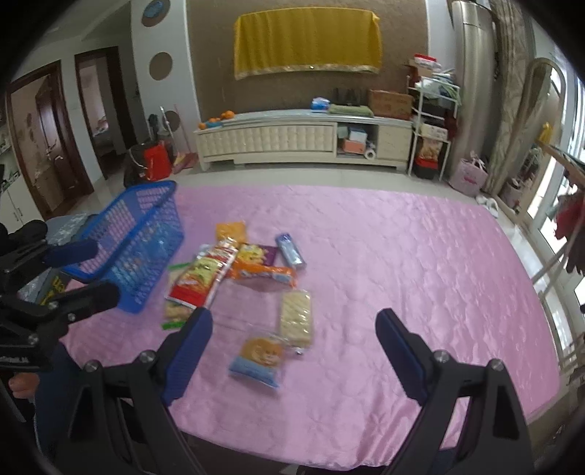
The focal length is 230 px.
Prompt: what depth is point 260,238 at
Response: 43.5cm

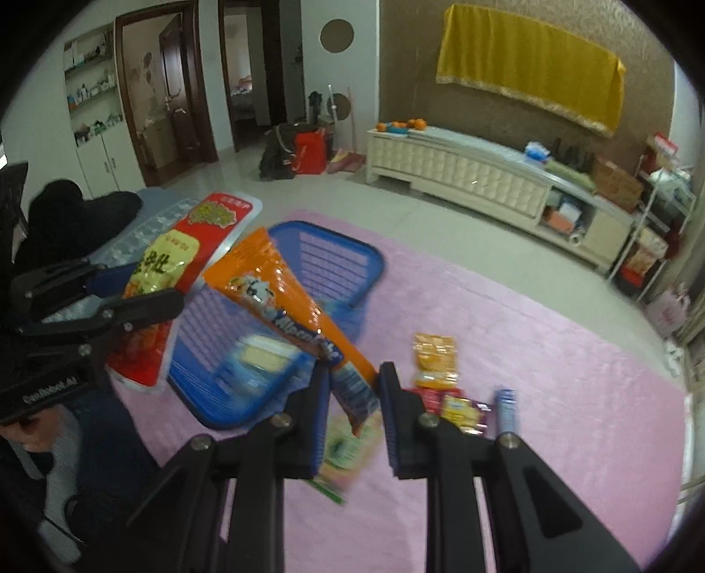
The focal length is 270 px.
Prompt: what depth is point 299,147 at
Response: 167.8cm

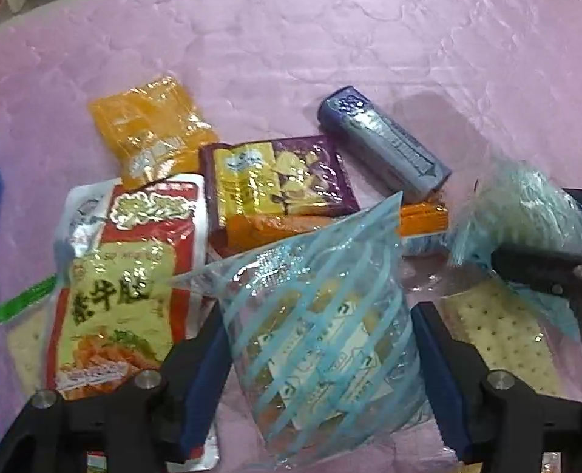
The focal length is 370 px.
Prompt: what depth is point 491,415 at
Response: 6.2cm

